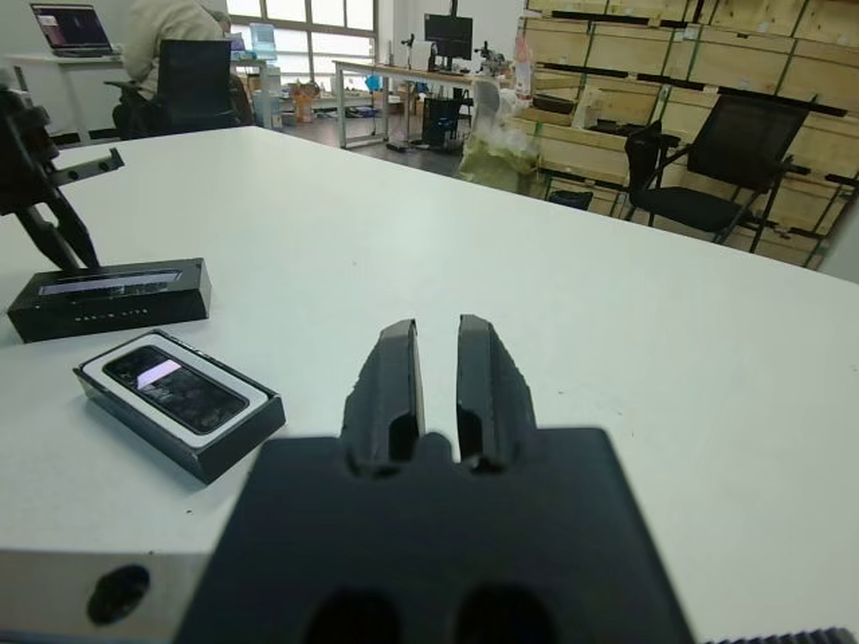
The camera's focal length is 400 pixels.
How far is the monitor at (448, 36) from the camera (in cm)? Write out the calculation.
Physical size ≈ 39.7 cm
Edge pixels: (424, 35), (471, 38)
Size in pixels = √((471 - 424)² + (38 - 35)²) = 47 px
Depth = focal length × physical size / size in pixels = 400 × 39.7 / 47 = 337.9 cm
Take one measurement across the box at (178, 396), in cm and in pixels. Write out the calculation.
Physical size ≈ 5.4 cm
Edge pixels: (147, 440), (208, 355)
Size in pixels = √((208 - 147)² + (440 - 355)²) = 105 px
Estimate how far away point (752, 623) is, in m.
0.160
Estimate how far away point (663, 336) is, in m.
0.337
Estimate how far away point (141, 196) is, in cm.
49.8
